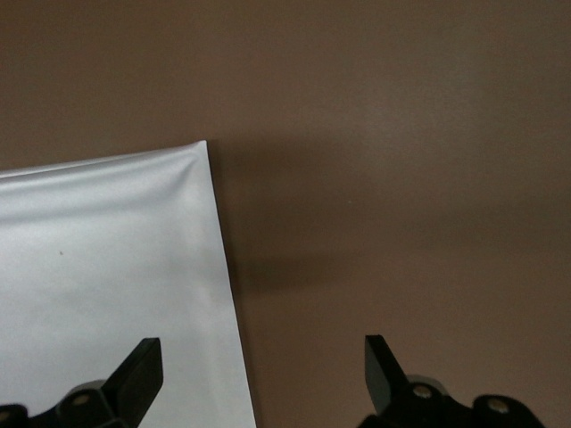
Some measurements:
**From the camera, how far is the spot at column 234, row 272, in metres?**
0.299 metres

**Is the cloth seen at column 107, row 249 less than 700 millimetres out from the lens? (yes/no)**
yes

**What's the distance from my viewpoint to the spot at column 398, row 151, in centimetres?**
27.0 centimetres

